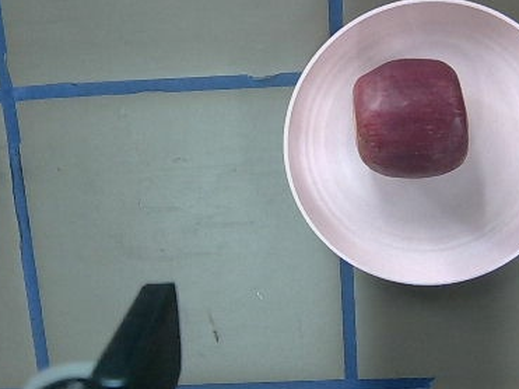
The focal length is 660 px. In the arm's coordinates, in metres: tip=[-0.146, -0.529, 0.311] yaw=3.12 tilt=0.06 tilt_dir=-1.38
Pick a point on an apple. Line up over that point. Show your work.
Apple: pixel (409, 100)
Going straight down, the gripper lands at: (359, 144)
Offset right in the image ≈ 0.029 m
Offset up in the image ≈ 0.028 m
Image right, in the arm's axes = (cos(yaw), sin(yaw)) = (cos(3.12), sin(3.12)) = (-1.000, 0.022)
Image up, in the arm's axes = (-sin(yaw), cos(yaw)) = (-0.022, -1.000)
Move = offset right × image right + offset up × image up = 0.029 × (-1.000, 0.022) + 0.028 × (-0.022, -1.000) = (-0.030, -0.027) m
Target = tip + move = (-0.146, -0.529) + (-0.030, -0.027) = (-0.176, -0.556) m
Distance to move = √((-0.030)² + (-0.027)²) = 0.040 m
Lined up already (within 0.02 m)? 0.040 ≥ 0.02, so no
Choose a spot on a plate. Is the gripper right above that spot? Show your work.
Plate: pixel (449, 227)
Going straight down, the gripper lands at: (359, 144)
Offset right in the image ≈ 0.066 m
Offset up in the image ≈ -0.072 m
Image right, in the arm's axes = (cos(yaw), sin(yaw)) = (cos(3.12), sin(3.12)) = (-1.000, 0.022)
Image up, in the arm's axes = (-sin(yaw), cos(yaw)) = (-0.022, -1.000)
Move = offset right × image right + offset up × image up = 0.066 × (-1.000, 0.022) + (-0.072) × (-0.022, -1.000) = (-0.064, 0.073) m
Target = tip + move = (-0.146, -0.529) + (-0.064, 0.073) = (-0.210, -0.456) m
Distance to move = √((-0.064)² + 0.073²) = 0.097 m
Lined up (within 0.02 m)? 0.097 ≥ 0.02, so no
